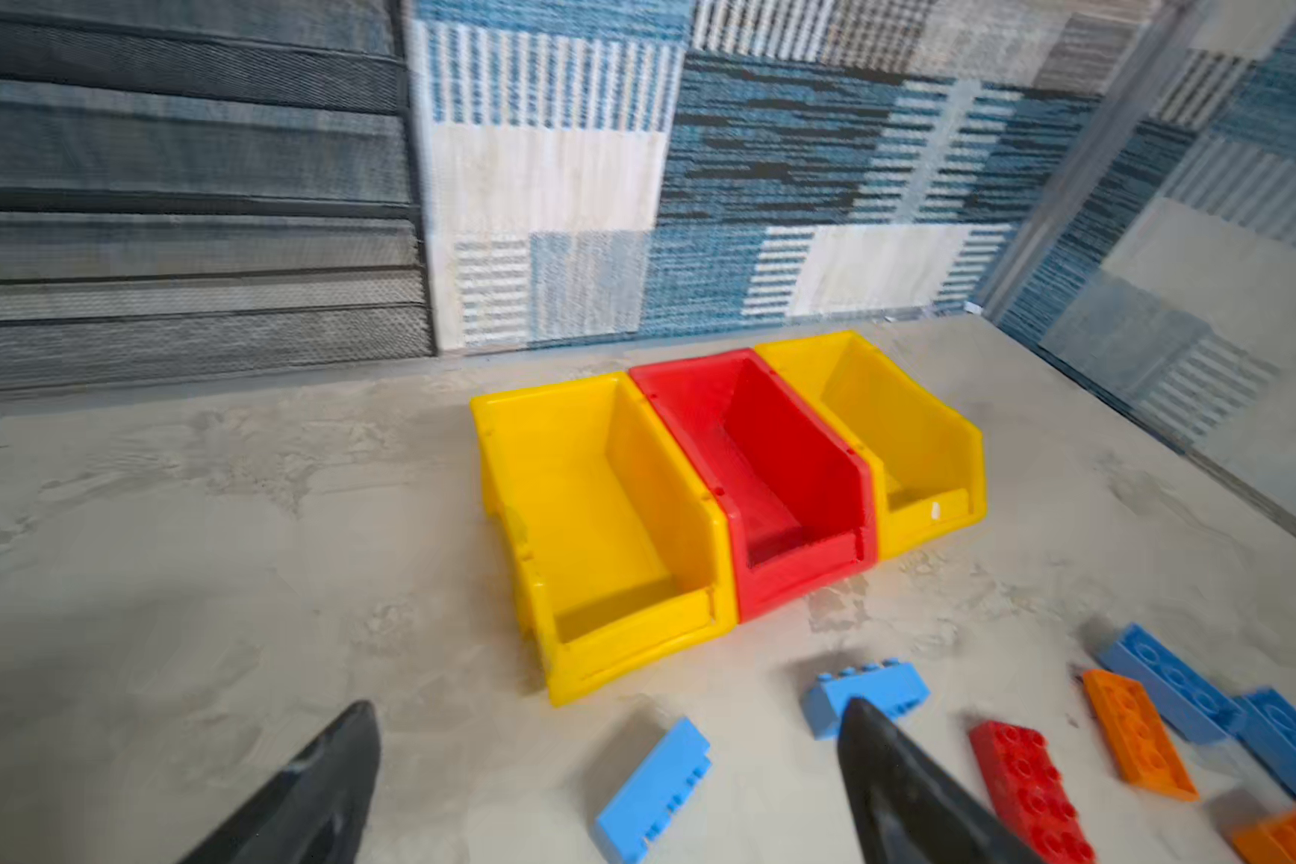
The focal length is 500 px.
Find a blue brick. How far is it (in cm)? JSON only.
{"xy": [643, 807], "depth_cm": 23.0}
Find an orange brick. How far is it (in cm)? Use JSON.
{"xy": [1135, 732], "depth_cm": 30.8}
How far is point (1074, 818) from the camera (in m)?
0.262
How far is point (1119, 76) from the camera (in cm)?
57.5
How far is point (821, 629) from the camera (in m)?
0.338
